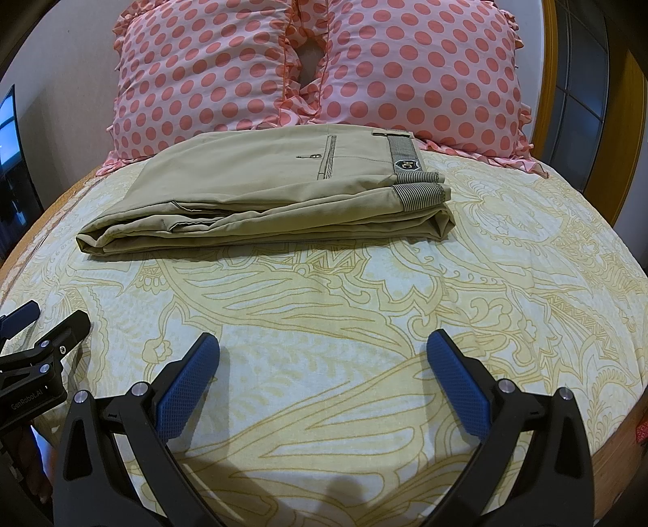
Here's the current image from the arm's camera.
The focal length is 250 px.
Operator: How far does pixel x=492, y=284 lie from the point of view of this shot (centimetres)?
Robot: 13.3 centimetres
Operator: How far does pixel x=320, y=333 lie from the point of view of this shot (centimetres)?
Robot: 12.0 centimetres
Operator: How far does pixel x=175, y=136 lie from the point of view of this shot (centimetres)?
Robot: 35.9 centimetres
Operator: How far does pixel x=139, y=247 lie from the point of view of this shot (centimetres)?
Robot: 16.0 centimetres
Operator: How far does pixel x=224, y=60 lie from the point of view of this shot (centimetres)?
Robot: 30.0 centimetres
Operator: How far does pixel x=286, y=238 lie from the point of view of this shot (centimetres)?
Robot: 16.8 centimetres
